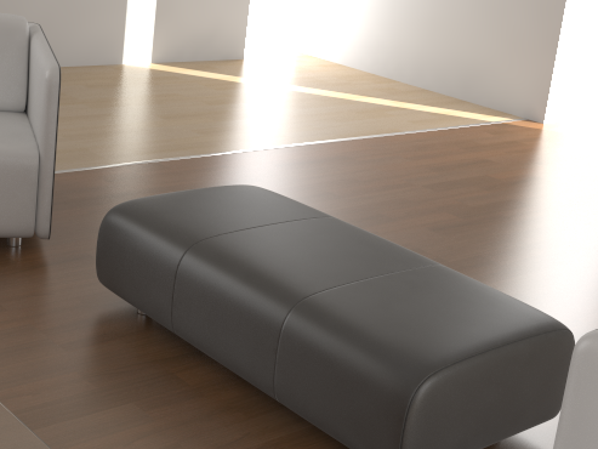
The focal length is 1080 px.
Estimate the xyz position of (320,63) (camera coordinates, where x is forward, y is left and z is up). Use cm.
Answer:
(793, -16, 119)

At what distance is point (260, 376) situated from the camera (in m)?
2.79

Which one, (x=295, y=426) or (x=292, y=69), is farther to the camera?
(x=292, y=69)

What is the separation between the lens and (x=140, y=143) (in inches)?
204

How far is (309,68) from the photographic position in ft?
25.2

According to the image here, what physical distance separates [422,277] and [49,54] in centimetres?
157

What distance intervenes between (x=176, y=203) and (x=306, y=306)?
76cm

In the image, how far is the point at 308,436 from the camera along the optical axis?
109 inches

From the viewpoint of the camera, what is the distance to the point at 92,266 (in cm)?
363

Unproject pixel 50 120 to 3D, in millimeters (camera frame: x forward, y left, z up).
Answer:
(3500, 822, 341)

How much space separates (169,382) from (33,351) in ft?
1.32

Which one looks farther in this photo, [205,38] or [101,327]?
[205,38]

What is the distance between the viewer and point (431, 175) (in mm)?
5300

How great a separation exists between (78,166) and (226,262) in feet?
6.53

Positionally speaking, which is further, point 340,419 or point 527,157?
point 527,157

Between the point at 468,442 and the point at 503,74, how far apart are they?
467cm

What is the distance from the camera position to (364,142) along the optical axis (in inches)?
227

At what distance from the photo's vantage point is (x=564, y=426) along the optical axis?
196 centimetres

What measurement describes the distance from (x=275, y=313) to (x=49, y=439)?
2.06 feet

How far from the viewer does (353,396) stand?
2.54 m

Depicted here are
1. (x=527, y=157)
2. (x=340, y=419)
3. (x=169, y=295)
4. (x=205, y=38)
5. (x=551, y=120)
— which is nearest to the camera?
(x=340, y=419)

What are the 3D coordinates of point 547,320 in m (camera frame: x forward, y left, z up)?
(2.80, -0.63, -0.24)

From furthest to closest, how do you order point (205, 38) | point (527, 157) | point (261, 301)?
point (205, 38)
point (527, 157)
point (261, 301)
